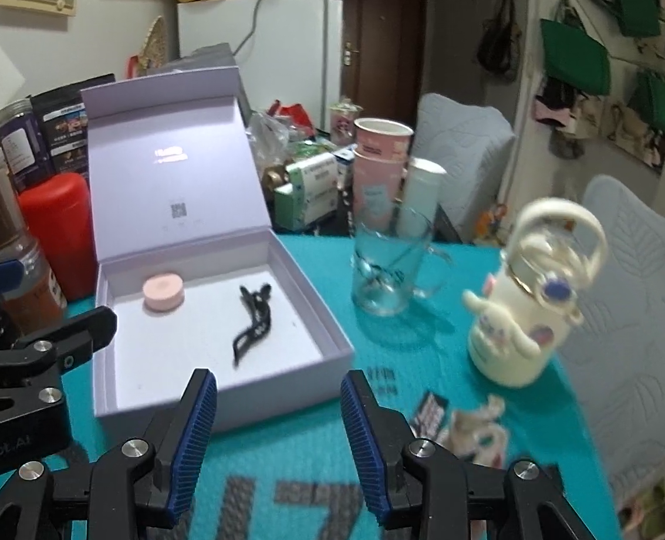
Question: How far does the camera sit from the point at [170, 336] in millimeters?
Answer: It's roughly 359 mm from the lens.

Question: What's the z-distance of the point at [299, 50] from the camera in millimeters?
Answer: The camera is 957 mm from the point at [299, 50].

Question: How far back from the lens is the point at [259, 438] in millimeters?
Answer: Depth: 280 mm.

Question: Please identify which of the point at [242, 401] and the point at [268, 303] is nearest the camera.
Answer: the point at [242, 401]

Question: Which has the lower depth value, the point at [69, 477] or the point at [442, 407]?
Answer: Going with the point at [69, 477].

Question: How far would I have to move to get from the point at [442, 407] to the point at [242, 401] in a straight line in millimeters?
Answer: It comes to 177 mm.

